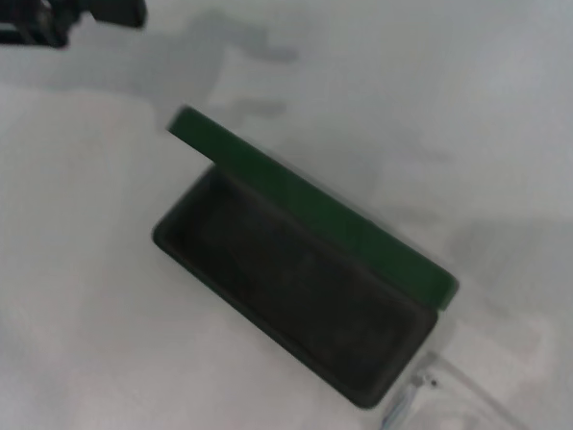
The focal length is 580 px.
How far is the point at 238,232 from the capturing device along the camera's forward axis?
0.333m

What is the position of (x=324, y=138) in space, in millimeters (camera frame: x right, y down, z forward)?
(24, -48, 361)

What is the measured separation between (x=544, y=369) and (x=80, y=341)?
25.0 centimetres

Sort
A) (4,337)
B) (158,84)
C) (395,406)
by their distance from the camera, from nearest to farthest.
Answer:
(395,406), (4,337), (158,84)

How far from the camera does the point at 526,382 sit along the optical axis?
0.285m

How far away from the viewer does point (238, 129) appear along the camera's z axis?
37.6cm

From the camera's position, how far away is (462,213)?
1.066 feet

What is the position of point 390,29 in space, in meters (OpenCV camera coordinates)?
(0.069, -0.123, 0.388)

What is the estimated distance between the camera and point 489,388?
0.287 m

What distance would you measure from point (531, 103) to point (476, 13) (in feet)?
0.252

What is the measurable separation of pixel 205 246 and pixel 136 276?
48 millimetres

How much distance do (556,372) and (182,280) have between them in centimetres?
20.4

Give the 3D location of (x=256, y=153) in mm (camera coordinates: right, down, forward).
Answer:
(-14, -29, 274)

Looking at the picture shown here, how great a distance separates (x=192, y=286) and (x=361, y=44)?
0.191m

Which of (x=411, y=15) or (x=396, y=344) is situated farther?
(x=411, y=15)

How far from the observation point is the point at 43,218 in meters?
0.376

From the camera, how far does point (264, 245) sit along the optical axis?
1.074 ft

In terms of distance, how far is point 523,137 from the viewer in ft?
1.116

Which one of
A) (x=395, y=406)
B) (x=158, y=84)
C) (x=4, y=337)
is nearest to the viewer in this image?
(x=395, y=406)

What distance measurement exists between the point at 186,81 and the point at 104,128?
0.064 meters

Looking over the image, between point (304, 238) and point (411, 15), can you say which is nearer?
point (304, 238)

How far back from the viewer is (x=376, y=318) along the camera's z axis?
0.299 metres
